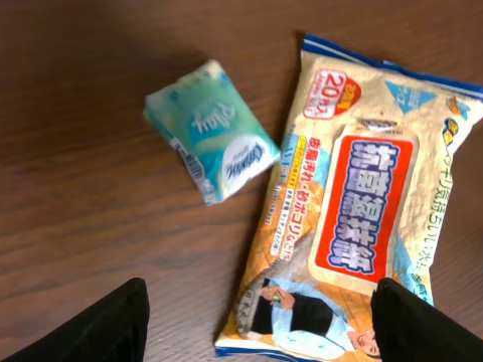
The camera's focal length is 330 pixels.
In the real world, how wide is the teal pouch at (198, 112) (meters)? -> 0.049 m
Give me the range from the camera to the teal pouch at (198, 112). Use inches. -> 7.3 in
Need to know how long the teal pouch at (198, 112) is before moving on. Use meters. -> 0.069 m
